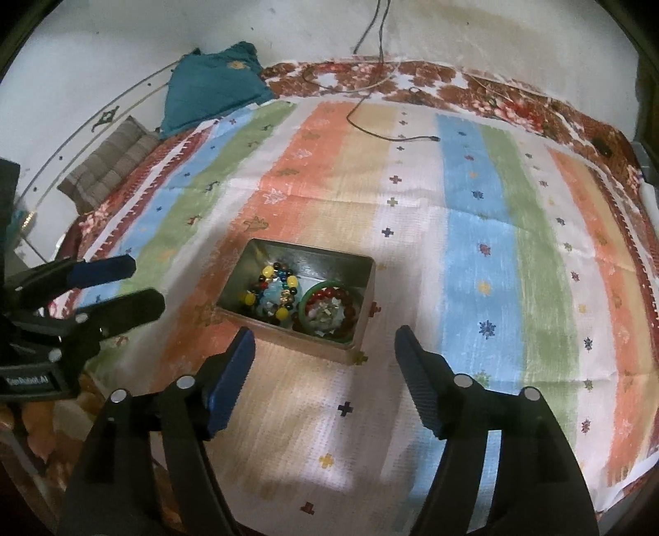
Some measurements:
point x=153, y=297 depth estimate (inches):
4.2
true distance point x=216, y=424 to point x=226, y=107 (inches):
34.4
point x=475, y=295 distance from lens (inches):
10.6
point x=361, y=353 to point x=417, y=451 dist (inches):
4.7
closest between point x=417, y=451 and point x=226, y=107:
point x=417, y=451
